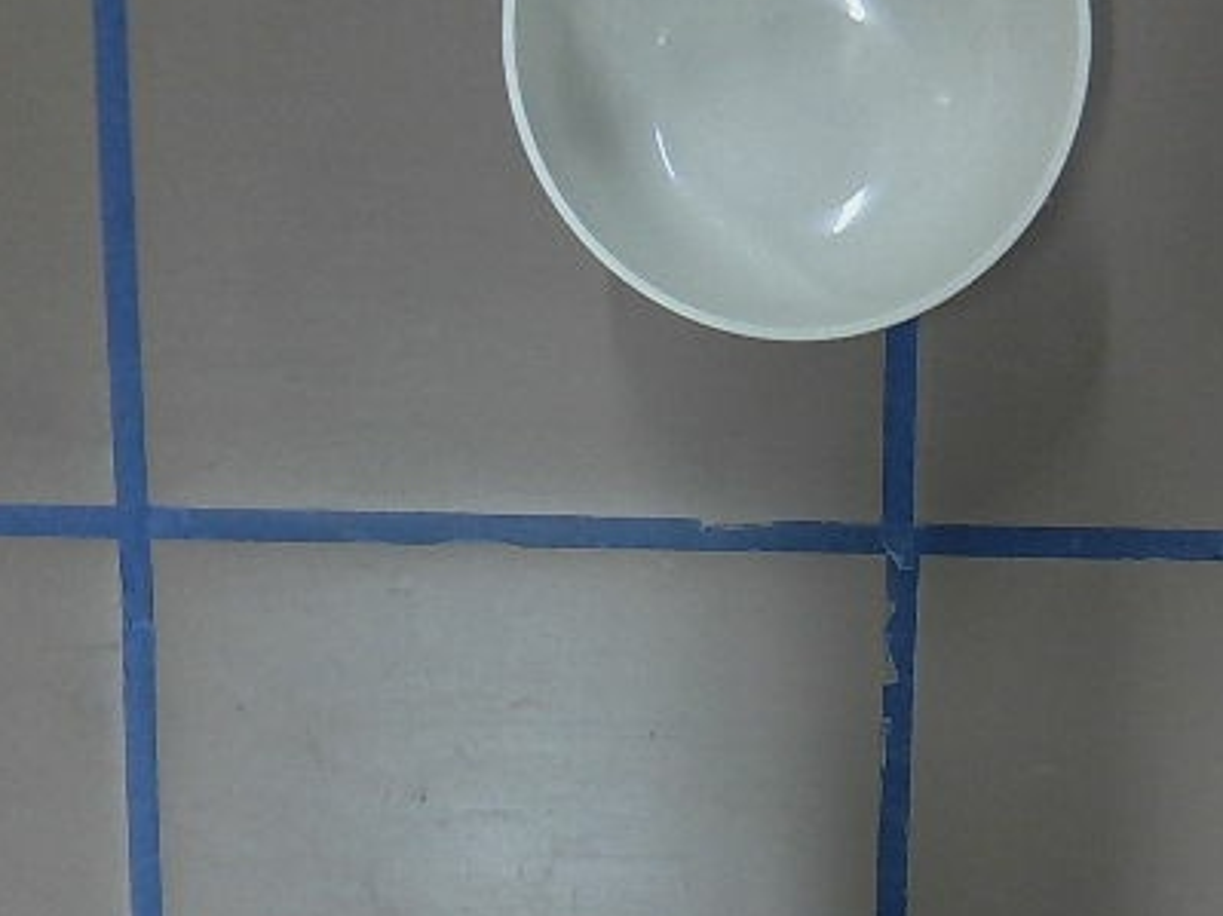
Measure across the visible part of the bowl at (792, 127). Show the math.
Physical size ≈ 14.3 cm
Edges: (519, 133), (1074, 133)
Size in pixels = 1074 - 519 = 555 px
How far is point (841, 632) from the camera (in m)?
0.46
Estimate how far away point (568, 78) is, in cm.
39.2
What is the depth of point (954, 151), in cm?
42.1
